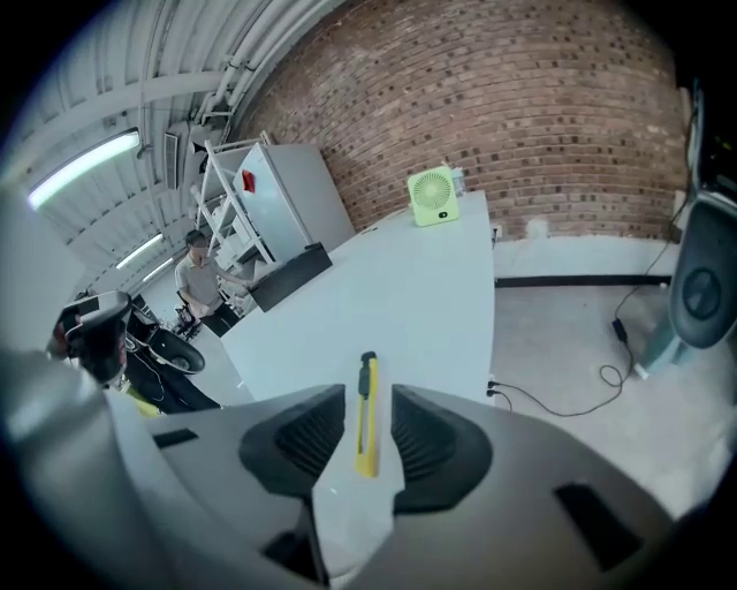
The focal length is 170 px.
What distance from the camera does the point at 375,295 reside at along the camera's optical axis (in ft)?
0.905

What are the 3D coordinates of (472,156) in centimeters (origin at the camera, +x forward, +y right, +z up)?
(79.9, 64.0, 88.3)

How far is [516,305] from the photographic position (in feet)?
3.238

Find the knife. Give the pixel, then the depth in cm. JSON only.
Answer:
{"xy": [366, 431], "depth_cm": 11.3}

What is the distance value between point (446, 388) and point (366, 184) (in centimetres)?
149.9

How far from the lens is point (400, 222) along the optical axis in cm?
69.8

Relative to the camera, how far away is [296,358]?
0.219 m

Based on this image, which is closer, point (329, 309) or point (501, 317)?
point (329, 309)

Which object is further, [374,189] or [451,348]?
[374,189]

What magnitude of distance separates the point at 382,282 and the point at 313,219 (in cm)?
106.3

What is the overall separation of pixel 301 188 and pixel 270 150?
326 mm

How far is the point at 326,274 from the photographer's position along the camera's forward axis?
48.0 cm

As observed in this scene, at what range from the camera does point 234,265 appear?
188.6 cm

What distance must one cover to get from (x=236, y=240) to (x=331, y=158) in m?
1.322

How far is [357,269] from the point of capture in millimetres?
413

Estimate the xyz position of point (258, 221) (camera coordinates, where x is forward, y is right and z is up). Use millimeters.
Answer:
(1182, -868, 616)

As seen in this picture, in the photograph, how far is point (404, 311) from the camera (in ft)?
0.706

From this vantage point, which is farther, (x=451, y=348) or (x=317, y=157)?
(x=317, y=157)
